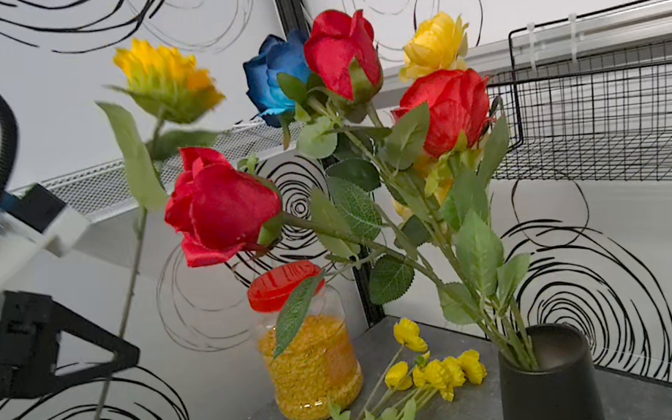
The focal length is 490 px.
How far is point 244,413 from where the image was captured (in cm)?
86.4

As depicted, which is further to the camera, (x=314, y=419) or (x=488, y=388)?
(x=314, y=419)

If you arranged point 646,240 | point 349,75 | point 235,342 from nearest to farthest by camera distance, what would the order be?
point 349,75 → point 646,240 → point 235,342

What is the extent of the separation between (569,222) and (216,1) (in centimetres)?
62.3

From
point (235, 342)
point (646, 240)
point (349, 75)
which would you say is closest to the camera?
point (349, 75)

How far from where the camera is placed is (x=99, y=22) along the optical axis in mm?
760

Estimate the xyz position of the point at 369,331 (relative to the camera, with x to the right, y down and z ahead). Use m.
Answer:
(0.069, 0.219, 0.927)

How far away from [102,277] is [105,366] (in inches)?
13.87

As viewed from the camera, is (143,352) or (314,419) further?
(143,352)

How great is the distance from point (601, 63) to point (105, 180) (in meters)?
0.632

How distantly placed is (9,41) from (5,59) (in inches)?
0.83

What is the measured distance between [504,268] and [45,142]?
2.027ft

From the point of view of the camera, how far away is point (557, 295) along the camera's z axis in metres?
0.695

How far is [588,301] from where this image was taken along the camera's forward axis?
655mm

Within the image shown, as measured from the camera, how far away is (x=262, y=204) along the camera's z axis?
0.279m

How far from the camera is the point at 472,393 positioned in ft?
2.179

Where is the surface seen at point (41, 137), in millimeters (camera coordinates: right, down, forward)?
(-357, -76, 718)

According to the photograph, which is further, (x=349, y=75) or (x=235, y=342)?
(x=235, y=342)

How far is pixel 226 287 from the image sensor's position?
853mm

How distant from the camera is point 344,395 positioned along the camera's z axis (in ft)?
2.356

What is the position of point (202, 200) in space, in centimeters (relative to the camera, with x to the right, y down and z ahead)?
(-6.2, -0.2, 26.2)

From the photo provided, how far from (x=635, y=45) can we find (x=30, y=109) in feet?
2.351

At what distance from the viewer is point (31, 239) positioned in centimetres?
41.3
